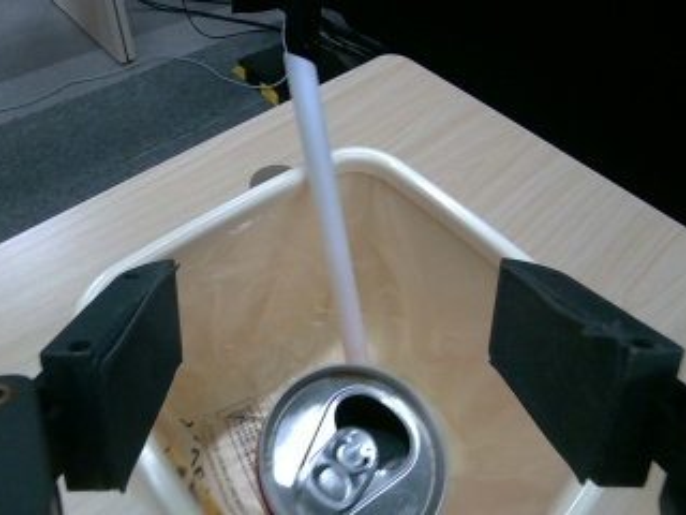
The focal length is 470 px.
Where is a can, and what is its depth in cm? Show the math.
Position in the image: (350, 445)
Endpoints: (260, 439), (442, 439)
Apparent size = 442 - 260 = 182 px
Physical size ≈ 5.3 cm
Distance from the camera = focal length × physical size / apparent size = 470 × 5.3 / 182 = 13.7 cm
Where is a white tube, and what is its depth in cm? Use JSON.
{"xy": [301, 67], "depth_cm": 18.2}
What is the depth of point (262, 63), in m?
1.541
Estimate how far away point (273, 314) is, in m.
0.268
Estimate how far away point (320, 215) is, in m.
0.203
